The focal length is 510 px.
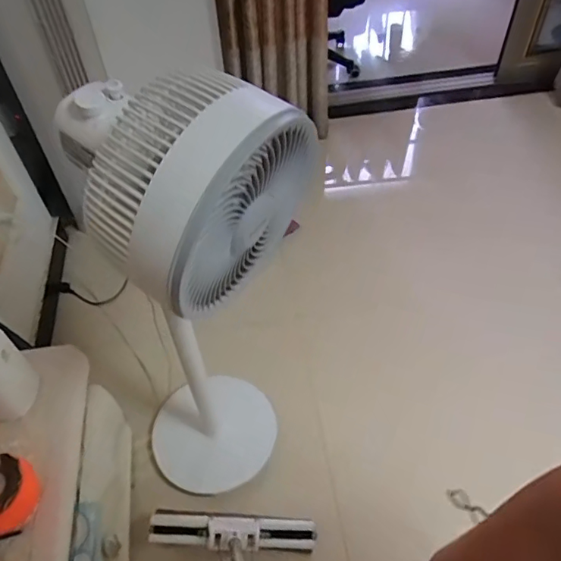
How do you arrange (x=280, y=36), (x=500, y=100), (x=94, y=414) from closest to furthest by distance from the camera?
(x=94, y=414) < (x=280, y=36) < (x=500, y=100)

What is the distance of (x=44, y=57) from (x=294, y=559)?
1253 mm

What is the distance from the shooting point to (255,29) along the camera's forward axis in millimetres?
1705

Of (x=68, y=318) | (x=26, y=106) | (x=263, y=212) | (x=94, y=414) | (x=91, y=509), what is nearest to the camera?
(x=263, y=212)

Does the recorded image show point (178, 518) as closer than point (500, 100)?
Yes

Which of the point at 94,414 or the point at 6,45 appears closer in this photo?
the point at 94,414

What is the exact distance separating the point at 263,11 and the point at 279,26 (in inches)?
2.97

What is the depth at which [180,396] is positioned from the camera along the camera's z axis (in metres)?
1.269

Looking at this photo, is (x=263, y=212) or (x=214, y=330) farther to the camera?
(x=214, y=330)

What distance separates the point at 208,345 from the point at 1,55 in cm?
93.2

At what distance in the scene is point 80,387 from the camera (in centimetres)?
95.2

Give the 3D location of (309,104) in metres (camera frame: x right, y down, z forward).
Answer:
(0.122, -0.732, 2.134)

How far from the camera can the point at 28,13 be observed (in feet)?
3.709

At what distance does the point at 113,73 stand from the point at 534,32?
6.330 ft

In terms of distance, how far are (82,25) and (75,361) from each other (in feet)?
2.307

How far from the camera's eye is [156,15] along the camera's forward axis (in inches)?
60.36

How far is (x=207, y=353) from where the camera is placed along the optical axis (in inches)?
60.40

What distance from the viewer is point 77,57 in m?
1.149

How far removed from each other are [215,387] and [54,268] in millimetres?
685

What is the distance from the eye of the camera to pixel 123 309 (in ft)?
4.682

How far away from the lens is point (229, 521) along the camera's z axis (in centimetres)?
106.9

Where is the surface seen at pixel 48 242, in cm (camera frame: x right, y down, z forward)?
(-71.3, -11.5, 157.0)

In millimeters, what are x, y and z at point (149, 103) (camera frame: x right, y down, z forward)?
(-154, -209, 604)
